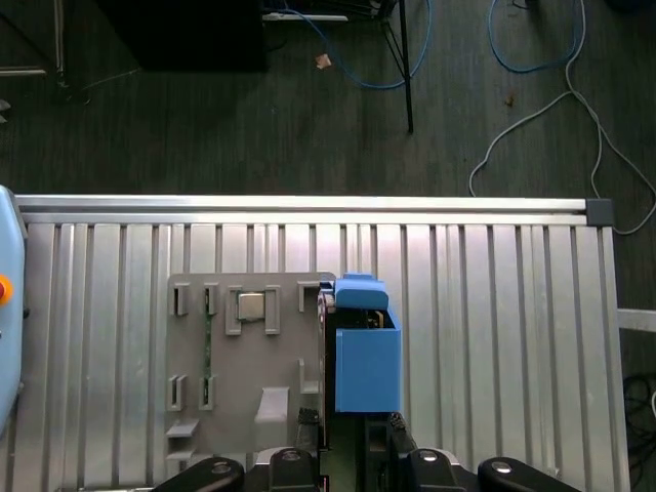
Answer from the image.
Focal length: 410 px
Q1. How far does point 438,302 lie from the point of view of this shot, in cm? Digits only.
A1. 52.7

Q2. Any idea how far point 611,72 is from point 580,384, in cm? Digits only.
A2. 148.4

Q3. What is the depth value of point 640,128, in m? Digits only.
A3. 1.487

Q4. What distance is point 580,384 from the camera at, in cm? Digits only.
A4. 53.0

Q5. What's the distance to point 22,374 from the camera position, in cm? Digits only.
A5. 47.6

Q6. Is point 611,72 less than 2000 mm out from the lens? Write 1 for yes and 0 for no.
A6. 1

